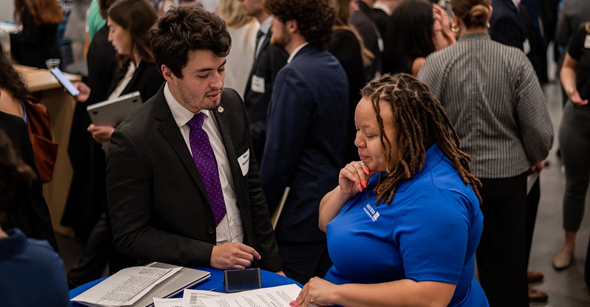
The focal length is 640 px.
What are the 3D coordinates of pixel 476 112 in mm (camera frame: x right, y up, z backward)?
(881, 198, -3105)

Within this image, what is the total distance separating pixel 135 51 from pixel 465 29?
1710mm

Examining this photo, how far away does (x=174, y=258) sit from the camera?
220 centimetres

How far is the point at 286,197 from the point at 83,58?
17.4 ft

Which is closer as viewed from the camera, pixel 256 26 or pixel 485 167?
pixel 485 167

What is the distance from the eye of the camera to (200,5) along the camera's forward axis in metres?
2.24

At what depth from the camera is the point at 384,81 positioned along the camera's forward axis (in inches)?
77.8

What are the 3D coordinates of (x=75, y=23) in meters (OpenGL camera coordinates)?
(-2.62, 1.55, -7.62)

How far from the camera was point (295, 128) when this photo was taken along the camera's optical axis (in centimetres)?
298

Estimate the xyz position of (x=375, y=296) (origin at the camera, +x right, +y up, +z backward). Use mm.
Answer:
(222, -396, -1774)

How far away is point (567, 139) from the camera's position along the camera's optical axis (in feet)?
13.3

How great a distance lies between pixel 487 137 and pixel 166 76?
166 cm

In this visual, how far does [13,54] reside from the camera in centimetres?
616

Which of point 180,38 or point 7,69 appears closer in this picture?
point 180,38

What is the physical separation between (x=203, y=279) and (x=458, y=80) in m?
1.68

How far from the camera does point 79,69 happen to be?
5477 millimetres

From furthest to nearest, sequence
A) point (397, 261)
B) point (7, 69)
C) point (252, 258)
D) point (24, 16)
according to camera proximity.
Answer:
point (24, 16)
point (7, 69)
point (252, 258)
point (397, 261)

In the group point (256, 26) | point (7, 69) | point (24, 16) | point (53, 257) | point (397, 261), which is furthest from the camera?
point (24, 16)

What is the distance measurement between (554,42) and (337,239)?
8.81m

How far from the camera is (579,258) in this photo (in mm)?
4398

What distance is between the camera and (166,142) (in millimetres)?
2207

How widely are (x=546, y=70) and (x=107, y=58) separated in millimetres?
6462

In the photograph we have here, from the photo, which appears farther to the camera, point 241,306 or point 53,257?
point 241,306
